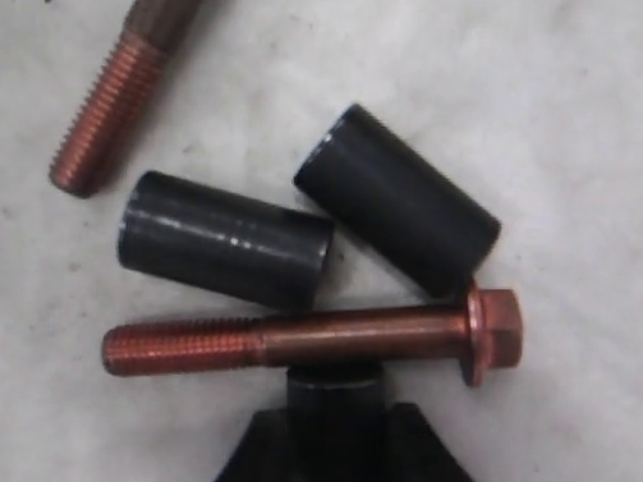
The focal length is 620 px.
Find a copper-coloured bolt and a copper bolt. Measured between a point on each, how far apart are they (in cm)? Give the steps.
Copper-coloured bolt: pixel (165, 9), depth ~ 9.7 cm
Copper bolt: pixel (477, 333), depth ~ 9.9 cm
Difference in the image plane ~ 7.0 cm
Depth difference = 9.9 - 9.7 = 0.2 cm
Total distance = sqrt(difference in the image plane**2 + depth difference**2) = sqrt(7.0**2 + 0.2**2) = 7.0 cm
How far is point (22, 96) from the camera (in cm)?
10.2
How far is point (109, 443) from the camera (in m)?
0.114
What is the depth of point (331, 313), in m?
0.107
